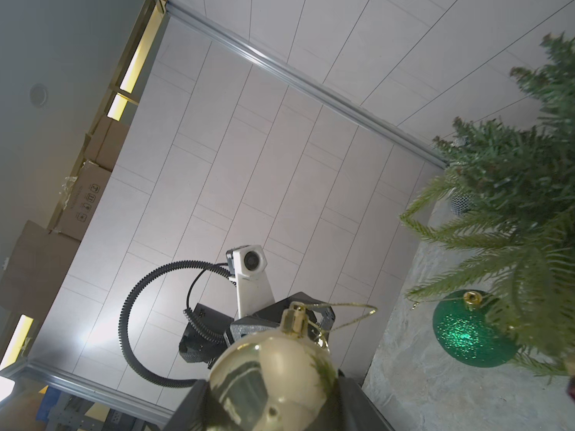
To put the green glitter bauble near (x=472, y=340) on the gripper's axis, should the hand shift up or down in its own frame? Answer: down
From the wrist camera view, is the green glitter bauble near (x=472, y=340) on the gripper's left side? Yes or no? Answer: no
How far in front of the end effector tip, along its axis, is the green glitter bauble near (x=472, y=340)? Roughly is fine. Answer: 0.09 m
